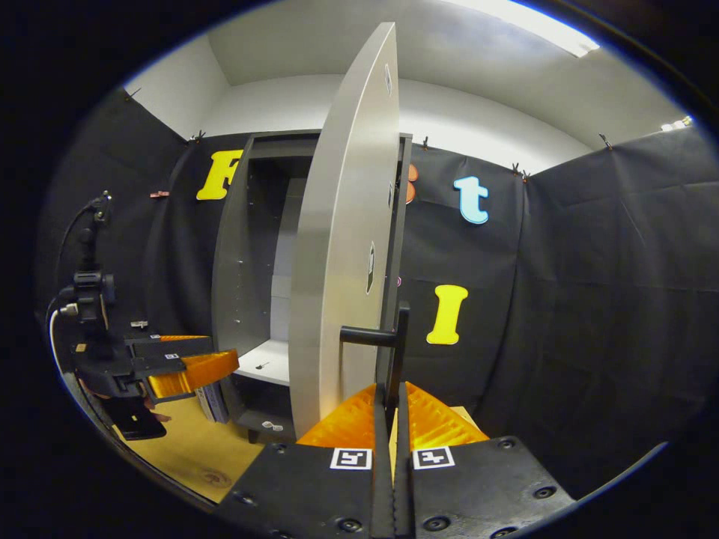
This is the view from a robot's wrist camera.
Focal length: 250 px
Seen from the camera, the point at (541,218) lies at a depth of 0.910 m.
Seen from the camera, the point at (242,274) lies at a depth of 0.563 m.
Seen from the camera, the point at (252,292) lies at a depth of 0.618 m.
